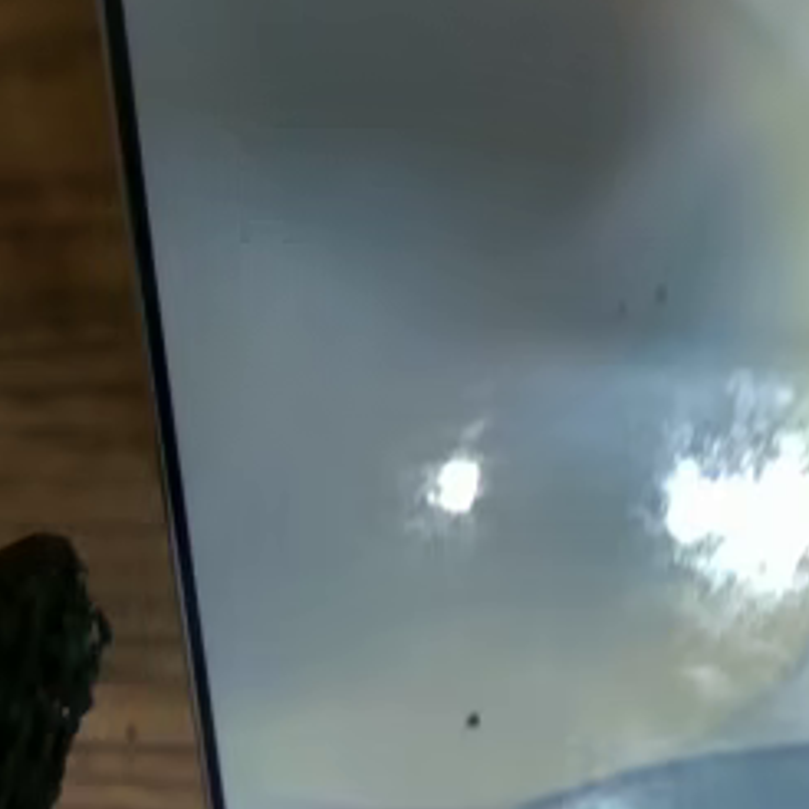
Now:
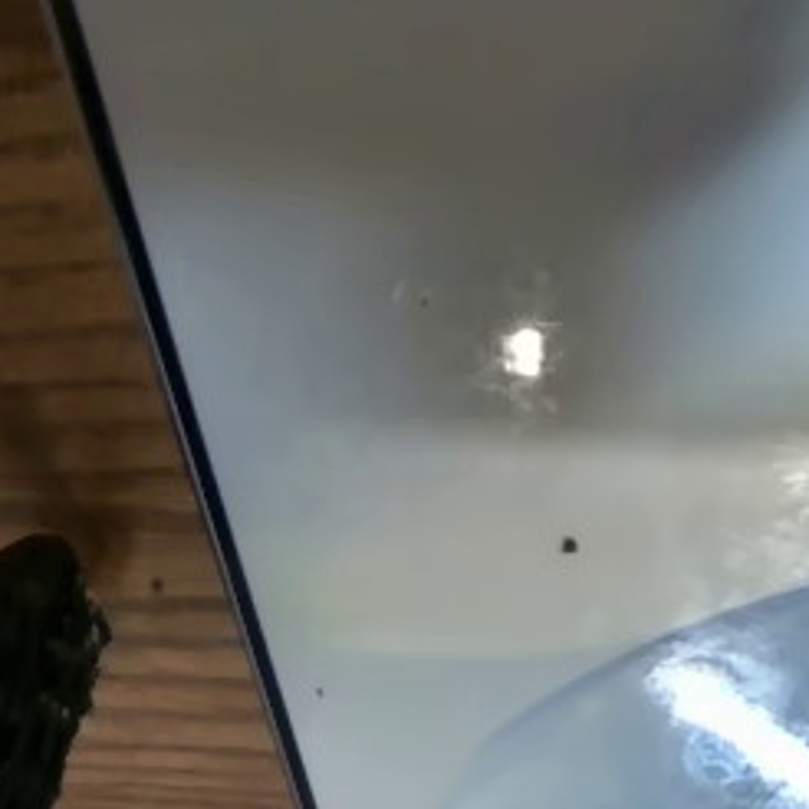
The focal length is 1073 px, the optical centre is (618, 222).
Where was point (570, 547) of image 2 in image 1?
[475, 721]
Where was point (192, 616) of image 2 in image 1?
[159, 759]
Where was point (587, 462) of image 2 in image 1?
[496, 657]
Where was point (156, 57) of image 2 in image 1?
[220, 354]
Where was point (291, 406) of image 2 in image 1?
[277, 600]
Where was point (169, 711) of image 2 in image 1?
out of view
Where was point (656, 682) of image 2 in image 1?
out of view
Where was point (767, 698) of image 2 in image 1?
out of view
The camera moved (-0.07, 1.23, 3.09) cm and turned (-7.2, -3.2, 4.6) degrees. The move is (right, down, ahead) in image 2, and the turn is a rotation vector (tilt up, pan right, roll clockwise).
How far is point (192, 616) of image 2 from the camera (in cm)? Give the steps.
Same point in image 1: (159, 759)
Lens distortion: small
Without the rotation = (159, 759) rotated by (7.2, 3.2, -4.6) degrees = (286, 620)
Disparity in x = 286 − 192 = 94 px
Pixels from centre = 286 − 618 = -332 px
Depth = (focal length × move right − pixels from centre × move ahead) / disparity = (1073 × (-0.07) − (-332) × 3.09) / 94 = (-75.11 − (-1025.88)) / 94 = 950.77 / 94 = 10.1 cm
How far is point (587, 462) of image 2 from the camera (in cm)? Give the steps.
Same point in image 1: (496, 657)
Lens distortion: small
Without the rotation = (496, 657) rotated by (7.2, 3.2, -4.6) degrees = (589, 511)
Disparity in y = 511 − 462 = 49 px
Pixels from centre = 511 − 222 = 289 px
Depth = (focal length × move down − pixels from centre × move ahead) / disparity = (1073 × 1.23 − 289 × 3.09) / 49 = (1319.79 − 893.01) / 49 = 426.78 / 49 = 8.7 cm
